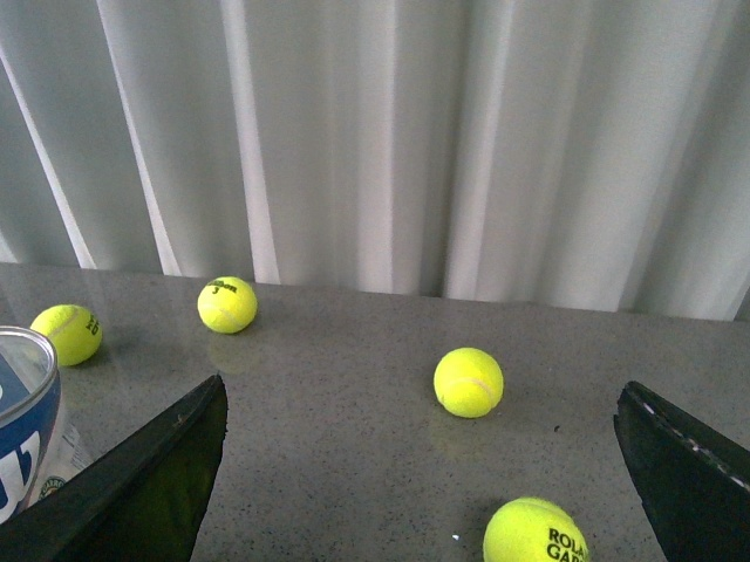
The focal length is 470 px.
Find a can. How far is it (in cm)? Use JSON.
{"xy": [25, 410], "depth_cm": 20.8}
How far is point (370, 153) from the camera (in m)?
0.578
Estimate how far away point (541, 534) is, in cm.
29.0
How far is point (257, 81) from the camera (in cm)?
52.8
